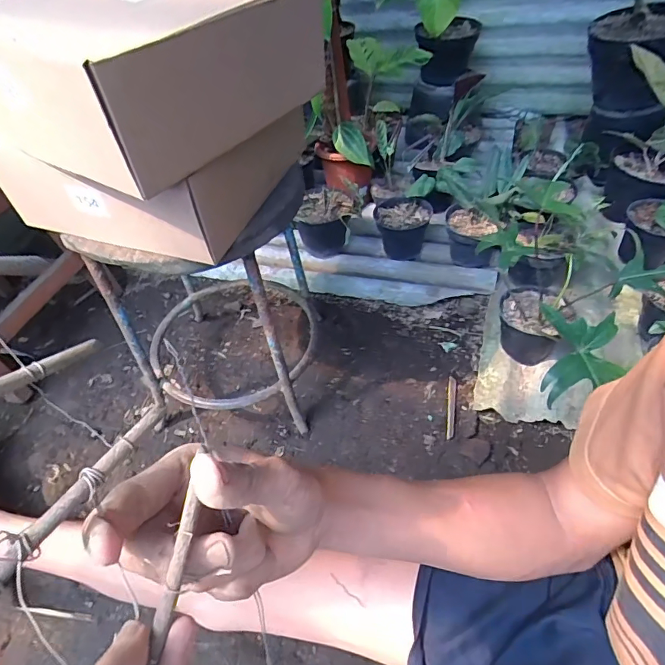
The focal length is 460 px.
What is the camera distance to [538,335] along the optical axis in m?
0.74

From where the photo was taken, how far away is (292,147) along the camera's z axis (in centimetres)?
54.6

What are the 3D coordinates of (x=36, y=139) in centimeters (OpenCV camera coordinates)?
(-26.5, -17.3, 40.9)

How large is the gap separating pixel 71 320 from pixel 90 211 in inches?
27.35

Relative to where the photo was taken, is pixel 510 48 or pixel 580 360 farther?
pixel 510 48

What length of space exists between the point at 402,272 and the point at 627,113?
2.449ft

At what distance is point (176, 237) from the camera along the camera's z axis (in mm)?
463

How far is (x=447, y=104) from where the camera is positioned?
1423 mm

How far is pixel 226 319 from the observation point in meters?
0.98

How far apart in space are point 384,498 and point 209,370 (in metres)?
0.64

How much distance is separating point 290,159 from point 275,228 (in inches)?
3.63

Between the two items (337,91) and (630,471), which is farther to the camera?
(337,91)

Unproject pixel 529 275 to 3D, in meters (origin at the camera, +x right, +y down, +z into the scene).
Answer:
(0.400, -0.117, 0.927)

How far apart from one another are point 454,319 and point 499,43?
1.20m

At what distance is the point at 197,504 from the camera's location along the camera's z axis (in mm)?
185

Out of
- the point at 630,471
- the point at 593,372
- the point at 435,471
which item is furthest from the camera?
the point at 435,471

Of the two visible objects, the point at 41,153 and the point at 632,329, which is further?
the point at 632,329

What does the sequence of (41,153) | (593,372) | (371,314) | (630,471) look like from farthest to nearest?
(371,314)
(593,372)
(41,153)
(630,471)

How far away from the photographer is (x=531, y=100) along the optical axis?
1.54 metres

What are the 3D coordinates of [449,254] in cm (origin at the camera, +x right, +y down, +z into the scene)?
(26.9, -18.0, 105.0)

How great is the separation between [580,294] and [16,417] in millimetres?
1137

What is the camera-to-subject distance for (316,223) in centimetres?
95.9

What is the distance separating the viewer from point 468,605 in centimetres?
42.7
